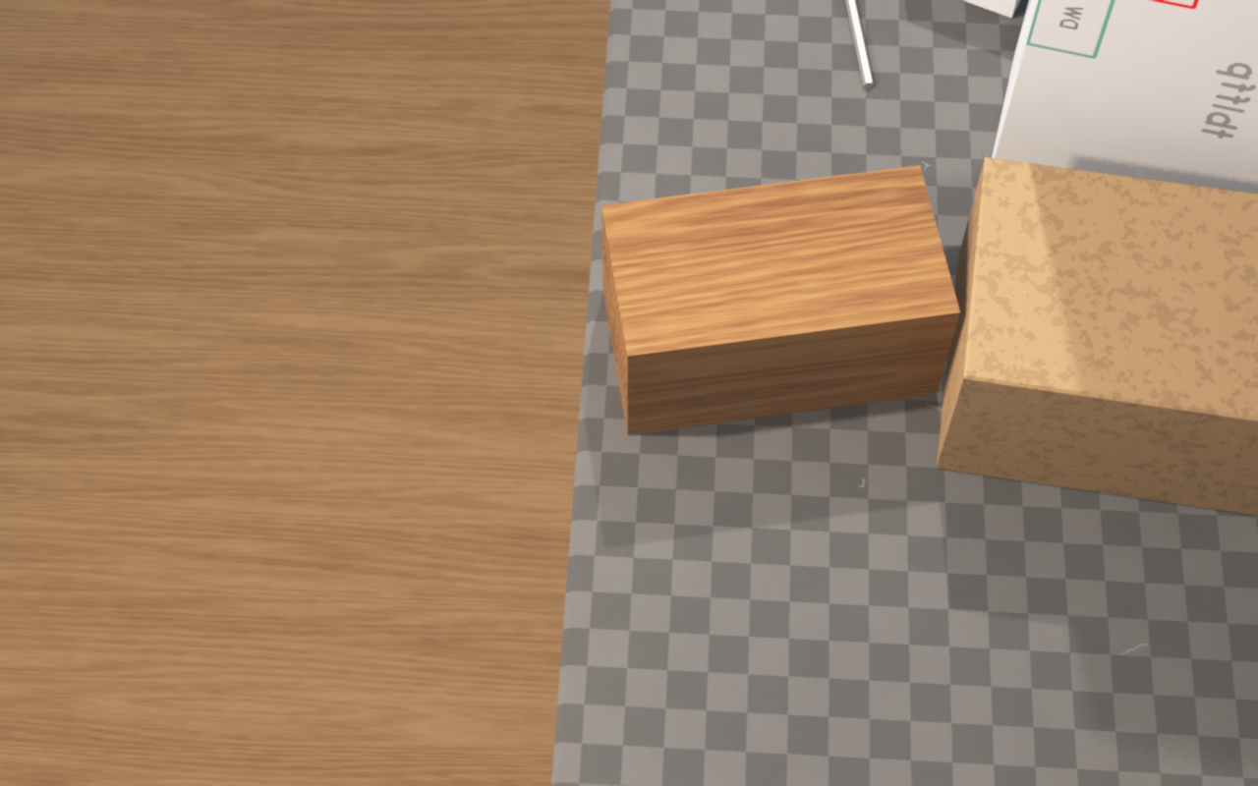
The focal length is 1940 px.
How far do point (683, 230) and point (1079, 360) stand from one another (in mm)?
121

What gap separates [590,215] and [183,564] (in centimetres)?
47.0

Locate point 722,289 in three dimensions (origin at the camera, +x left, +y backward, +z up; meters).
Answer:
(-0.027, -0.564, 0.030)

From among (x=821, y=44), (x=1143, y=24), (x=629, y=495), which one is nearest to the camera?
(x=1143, y=24)

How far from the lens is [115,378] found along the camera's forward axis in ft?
5.422

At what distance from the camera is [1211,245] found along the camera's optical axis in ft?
1.843

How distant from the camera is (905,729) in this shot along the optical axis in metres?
0.550

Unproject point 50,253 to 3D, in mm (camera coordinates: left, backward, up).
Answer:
(510, -1714, 123)

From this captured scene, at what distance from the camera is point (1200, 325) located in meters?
0.549

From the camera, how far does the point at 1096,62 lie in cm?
56.8

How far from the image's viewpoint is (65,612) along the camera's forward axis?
1.549 metres

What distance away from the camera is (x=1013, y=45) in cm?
67.0

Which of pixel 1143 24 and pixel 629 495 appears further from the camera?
pixel 629 495

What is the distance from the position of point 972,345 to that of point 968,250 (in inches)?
2.07

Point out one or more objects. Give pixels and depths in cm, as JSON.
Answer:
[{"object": "block", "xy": [776, 299], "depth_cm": 56.3}]

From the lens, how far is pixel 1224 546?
0.578 meters

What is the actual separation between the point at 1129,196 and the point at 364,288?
1188 millimetres
